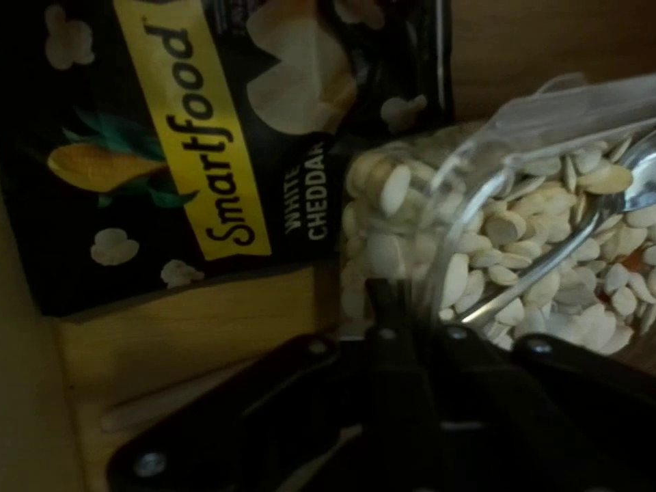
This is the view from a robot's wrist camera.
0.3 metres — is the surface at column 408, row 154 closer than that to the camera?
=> yes
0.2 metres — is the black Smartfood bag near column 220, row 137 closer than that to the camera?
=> yes
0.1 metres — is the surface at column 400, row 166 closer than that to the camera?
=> no
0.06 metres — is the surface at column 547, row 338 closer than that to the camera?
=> no
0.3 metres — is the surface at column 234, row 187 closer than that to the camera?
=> yes
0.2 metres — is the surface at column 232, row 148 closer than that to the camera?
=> yes
